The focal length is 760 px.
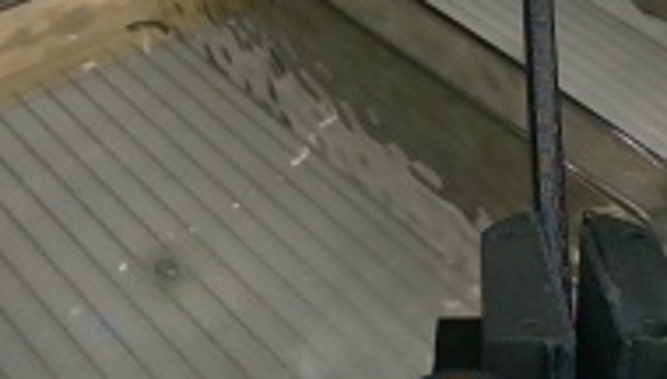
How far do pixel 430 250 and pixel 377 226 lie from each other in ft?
0.073

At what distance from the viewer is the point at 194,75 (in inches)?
13.54

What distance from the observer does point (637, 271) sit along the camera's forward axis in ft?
0.277

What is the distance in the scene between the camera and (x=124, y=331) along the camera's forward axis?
26.0 centimetres

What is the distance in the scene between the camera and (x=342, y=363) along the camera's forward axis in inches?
9.72

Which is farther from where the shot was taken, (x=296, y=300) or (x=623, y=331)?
(x=296, y=300)

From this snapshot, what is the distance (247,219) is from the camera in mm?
289

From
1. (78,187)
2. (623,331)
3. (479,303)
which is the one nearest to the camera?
(623,331)

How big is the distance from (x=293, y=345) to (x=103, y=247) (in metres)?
0.078

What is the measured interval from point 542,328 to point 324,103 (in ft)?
0.708

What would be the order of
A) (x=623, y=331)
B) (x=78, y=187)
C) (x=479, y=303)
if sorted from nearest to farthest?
(x=623, y=331), (x=479, y=303), (x=78, y=187)

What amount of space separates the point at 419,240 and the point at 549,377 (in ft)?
0.669

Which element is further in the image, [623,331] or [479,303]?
[479,303]

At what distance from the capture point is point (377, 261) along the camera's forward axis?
0.273m

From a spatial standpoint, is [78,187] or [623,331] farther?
[78,187]

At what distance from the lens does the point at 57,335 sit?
261 mm

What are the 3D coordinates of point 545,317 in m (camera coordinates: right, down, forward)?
(0.023, 0.014, 0.078)

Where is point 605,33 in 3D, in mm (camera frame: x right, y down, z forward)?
(133, -77, 360)

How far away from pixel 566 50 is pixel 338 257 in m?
0.161

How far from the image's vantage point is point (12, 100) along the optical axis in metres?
0.337

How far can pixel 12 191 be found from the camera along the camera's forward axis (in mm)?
303

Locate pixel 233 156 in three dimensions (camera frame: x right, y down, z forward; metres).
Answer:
(-0.036, -0.012, 0.310)

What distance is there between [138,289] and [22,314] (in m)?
0.035
